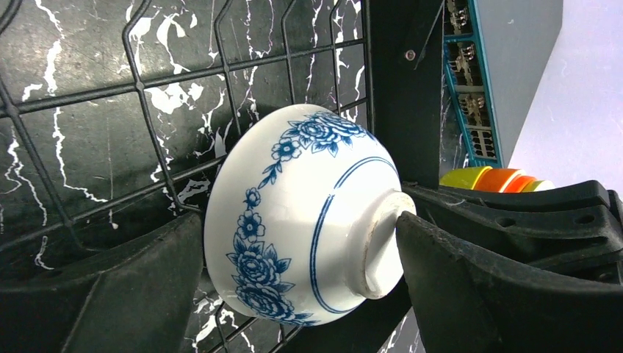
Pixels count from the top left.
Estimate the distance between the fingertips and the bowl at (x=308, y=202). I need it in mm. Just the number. 29
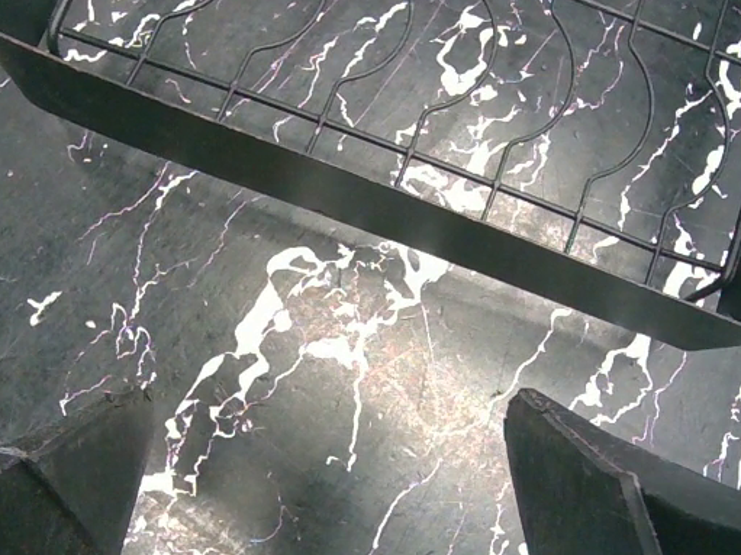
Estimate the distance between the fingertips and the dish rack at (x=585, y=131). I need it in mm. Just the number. 196
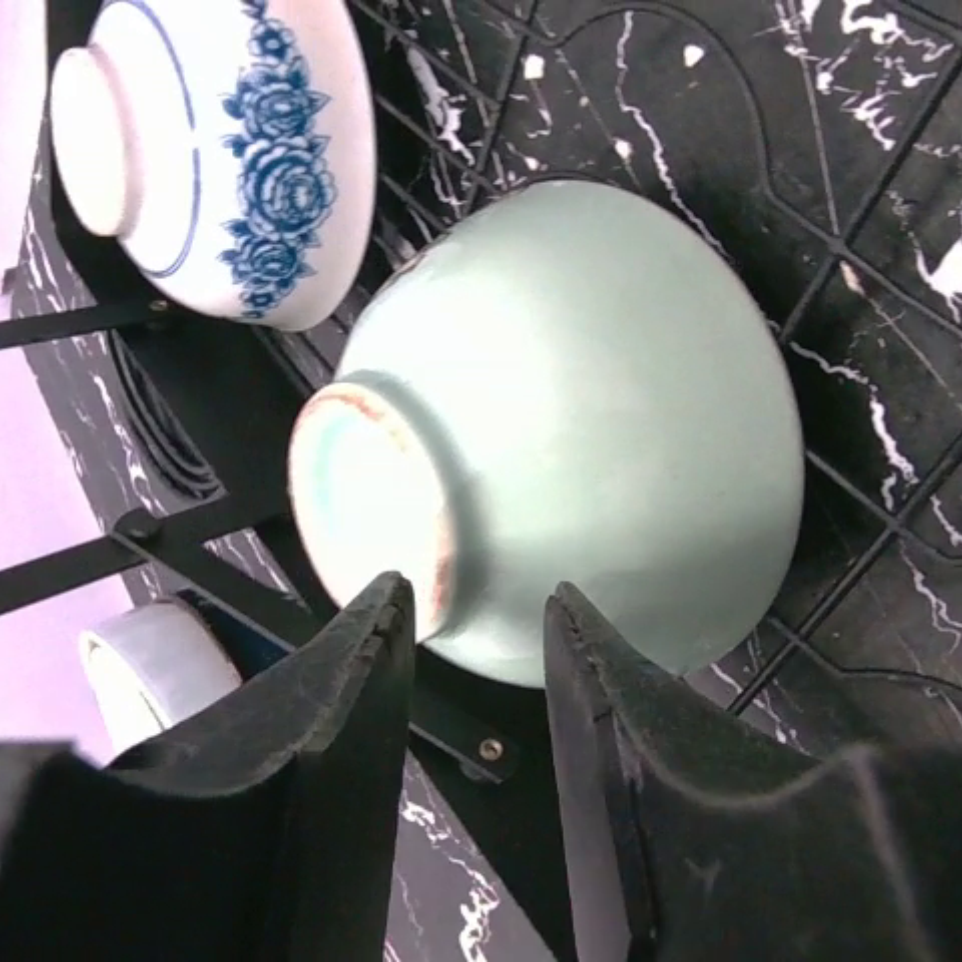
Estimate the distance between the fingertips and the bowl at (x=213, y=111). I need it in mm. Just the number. 151
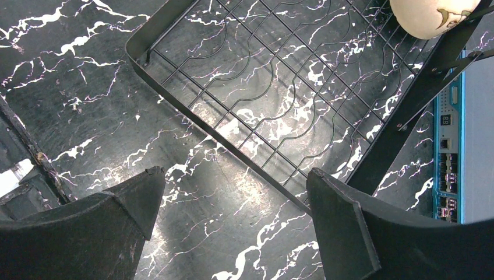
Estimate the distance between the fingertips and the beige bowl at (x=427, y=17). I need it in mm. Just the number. 345
